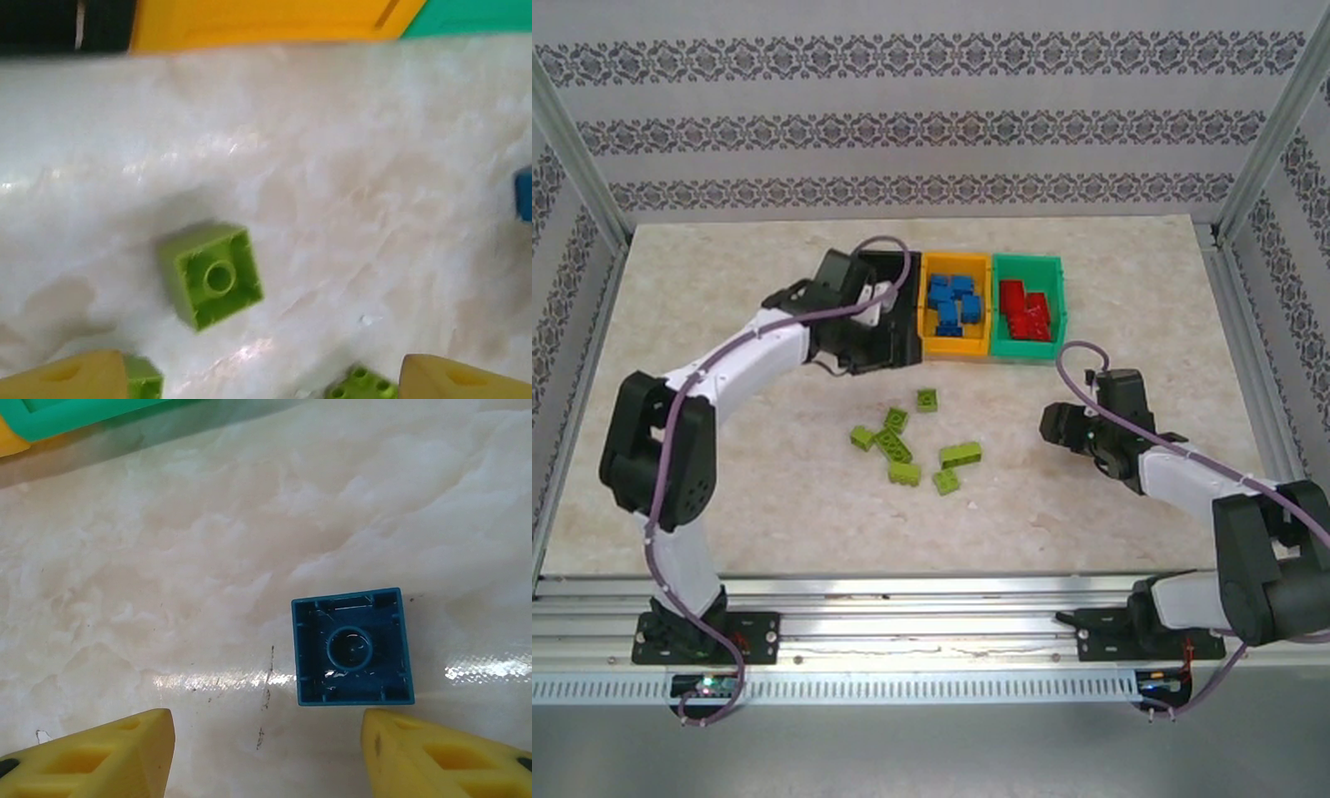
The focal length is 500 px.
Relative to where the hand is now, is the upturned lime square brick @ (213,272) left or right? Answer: left
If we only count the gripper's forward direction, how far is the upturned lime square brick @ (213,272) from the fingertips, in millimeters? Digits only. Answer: 93
